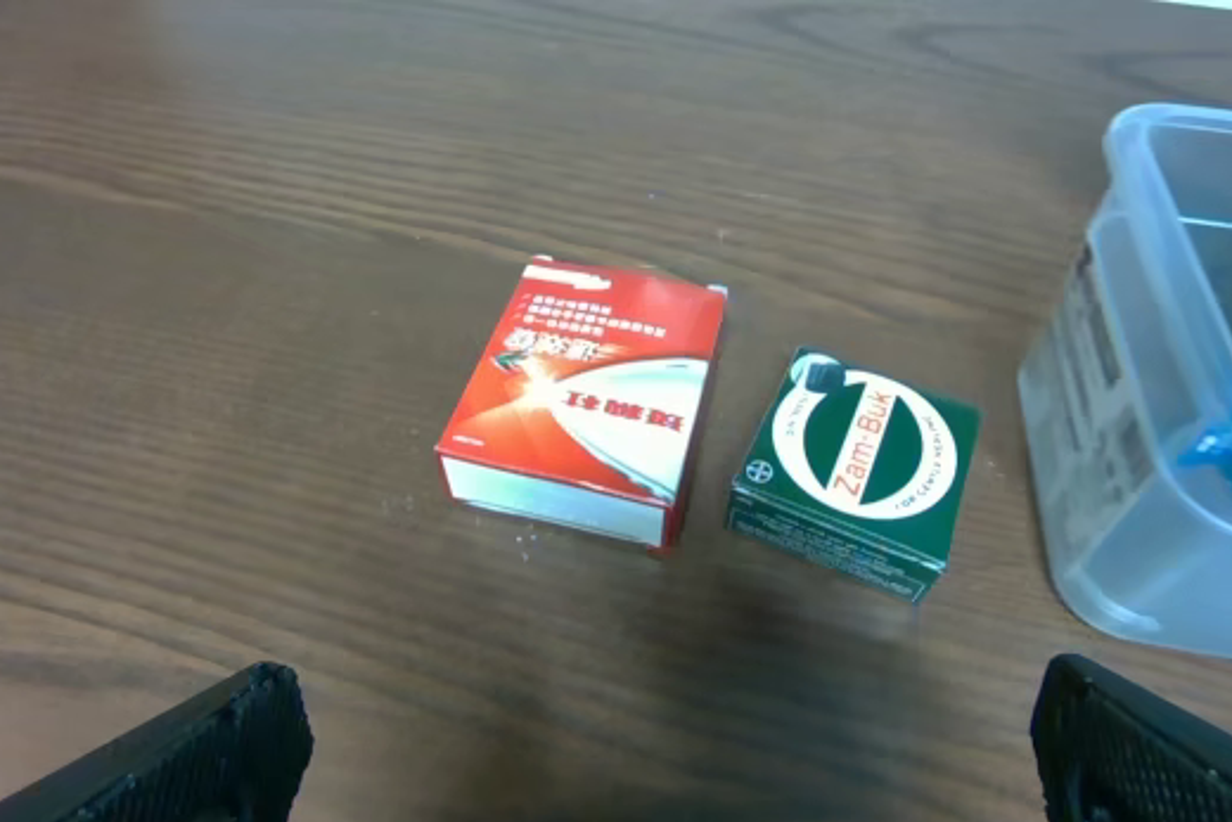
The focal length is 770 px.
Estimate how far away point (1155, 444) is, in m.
0.166
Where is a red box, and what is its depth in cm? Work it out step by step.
Pixel: (569, 427)
Edges: (476, 369), (695, 418)
Apparent size = sqrt((695 - 476)**2 + (418 - 369)**2) = 224 px
True size ~ 6.9 cm
Distance from the camera = focal length * true size / apparent size = 770 * 6.9 / 224 = 23.7 cm
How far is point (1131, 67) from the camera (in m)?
0.439
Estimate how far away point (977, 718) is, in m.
0.210
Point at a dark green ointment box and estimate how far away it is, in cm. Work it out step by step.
Pixel: (854, 465)
Edges: (760, 431), (958, 510)
Apparent size = sqrt((958 - 760)**2 + (510 - 431)**2) = 213 px
True size ~ 6.1 cm
Distance from the camera = focal length * true size / apparent size = 770 * 6.1 / 213 = 22.1 cm
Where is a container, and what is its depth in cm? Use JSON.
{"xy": [1223, 524], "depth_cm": 16.0}
